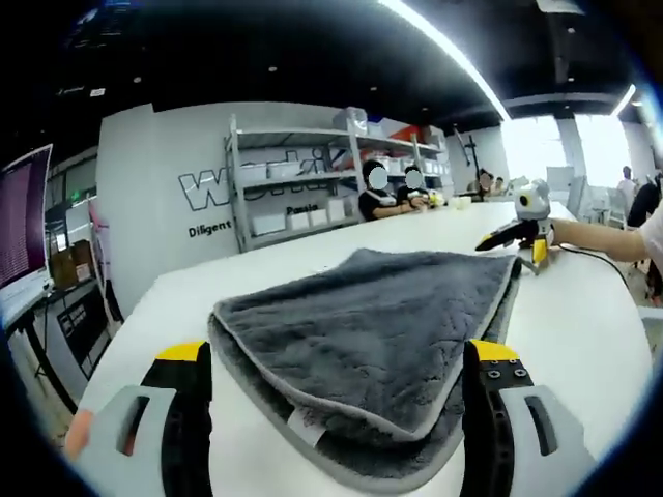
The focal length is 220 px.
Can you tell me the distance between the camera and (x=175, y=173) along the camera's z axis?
188.9 cm

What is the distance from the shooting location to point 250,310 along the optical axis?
27.5cm

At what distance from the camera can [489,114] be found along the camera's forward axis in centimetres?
344.1

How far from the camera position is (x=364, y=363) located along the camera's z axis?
0.146 metres

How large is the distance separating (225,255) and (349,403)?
8.493 ft

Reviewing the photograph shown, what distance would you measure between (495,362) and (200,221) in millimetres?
2649

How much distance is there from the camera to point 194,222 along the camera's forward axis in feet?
6.878

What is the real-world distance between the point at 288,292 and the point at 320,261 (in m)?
0.254

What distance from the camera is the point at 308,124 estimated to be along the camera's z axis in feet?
9.356

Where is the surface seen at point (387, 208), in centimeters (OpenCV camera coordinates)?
(40.8, -30.5, 164.7)

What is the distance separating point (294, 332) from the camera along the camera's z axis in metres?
0.202

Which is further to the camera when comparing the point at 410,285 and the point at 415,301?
the point at 410,285

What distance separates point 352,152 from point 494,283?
265.4 centimetres

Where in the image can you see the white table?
[581, 331]

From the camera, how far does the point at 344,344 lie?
0.174 metres

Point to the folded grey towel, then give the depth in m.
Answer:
(373,331), 0.185 m

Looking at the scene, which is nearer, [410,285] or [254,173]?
[410,285]

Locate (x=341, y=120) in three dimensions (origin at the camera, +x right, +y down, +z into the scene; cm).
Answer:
(8.7, -180.5, 273.5)

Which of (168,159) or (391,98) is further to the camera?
(391,98)
